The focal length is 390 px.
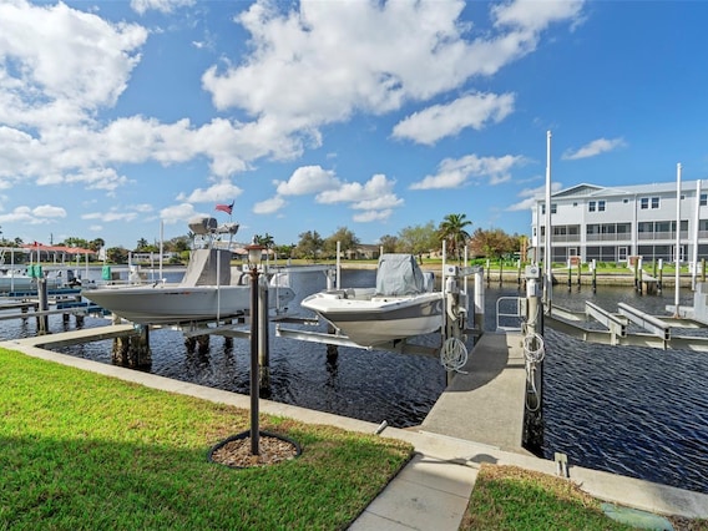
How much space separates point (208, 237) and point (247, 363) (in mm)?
4666

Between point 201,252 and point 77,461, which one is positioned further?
point 201,252

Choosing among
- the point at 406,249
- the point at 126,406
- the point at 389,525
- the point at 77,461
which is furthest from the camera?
the point at 406,249

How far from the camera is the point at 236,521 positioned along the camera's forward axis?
3.38 metres

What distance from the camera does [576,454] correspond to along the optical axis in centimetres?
724

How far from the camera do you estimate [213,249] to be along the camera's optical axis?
11.2 metres

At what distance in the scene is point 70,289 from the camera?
814 inches

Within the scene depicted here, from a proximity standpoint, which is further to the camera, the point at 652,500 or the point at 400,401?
the point at 400,401

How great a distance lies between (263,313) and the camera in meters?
10.4

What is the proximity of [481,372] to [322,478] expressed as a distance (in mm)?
5229

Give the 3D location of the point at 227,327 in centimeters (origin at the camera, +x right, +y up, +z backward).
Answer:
(-378, -185, -1173)

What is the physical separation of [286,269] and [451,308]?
6.05 meters

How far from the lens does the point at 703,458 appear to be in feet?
23.5

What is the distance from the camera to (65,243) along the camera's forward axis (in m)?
71.0

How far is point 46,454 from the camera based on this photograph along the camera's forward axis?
439cm

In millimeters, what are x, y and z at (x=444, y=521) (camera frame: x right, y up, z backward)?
(811, -2303, -3507)

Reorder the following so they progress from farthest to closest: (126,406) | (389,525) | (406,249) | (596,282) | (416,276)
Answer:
1. (406,249)
2. (596,282)
3. (416,276)
4. (126,406)
5. (389,525)

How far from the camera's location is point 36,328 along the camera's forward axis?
18.3 m

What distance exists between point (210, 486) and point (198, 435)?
1.34 meters

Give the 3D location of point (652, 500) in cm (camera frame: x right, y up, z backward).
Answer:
(292, -230, -380)

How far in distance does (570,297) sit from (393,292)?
26.8m

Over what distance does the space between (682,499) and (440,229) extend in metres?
67.4
